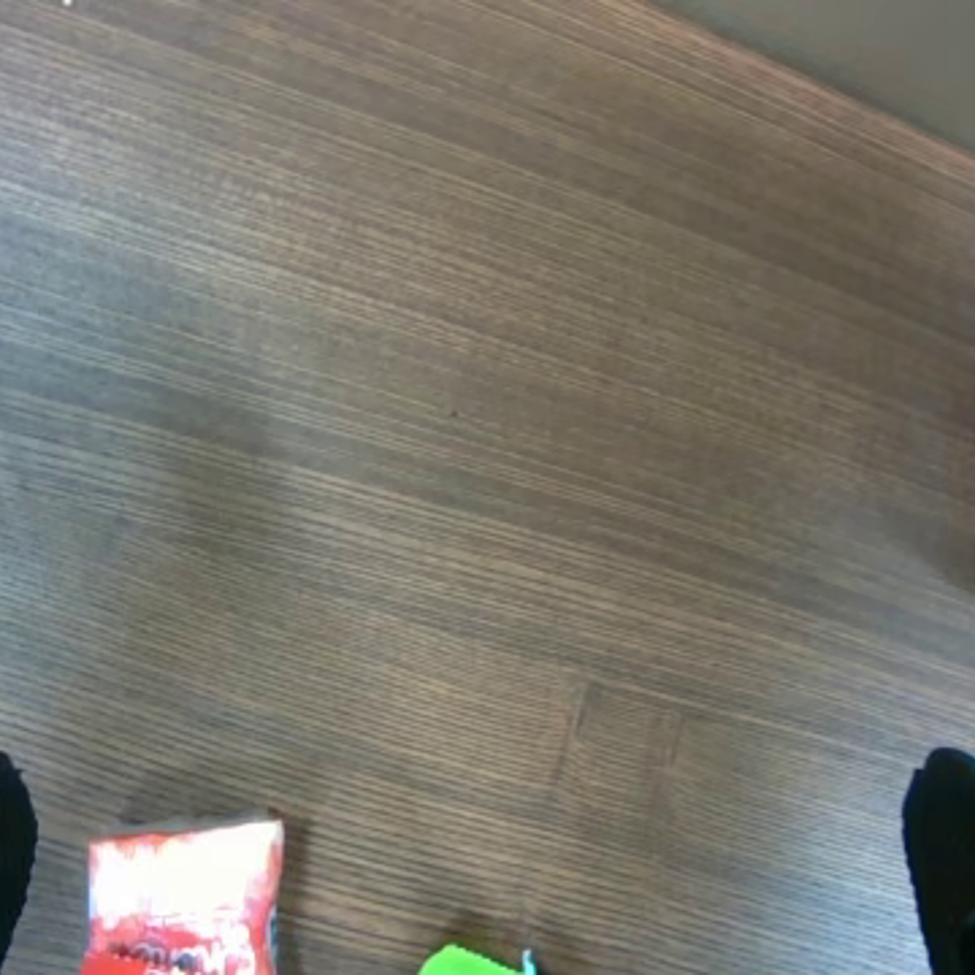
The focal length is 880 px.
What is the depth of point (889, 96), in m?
0.39
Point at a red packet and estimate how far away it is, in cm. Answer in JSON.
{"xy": [185, 881], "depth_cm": 23.6}
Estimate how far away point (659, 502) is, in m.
0.33
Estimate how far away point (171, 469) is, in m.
0.29
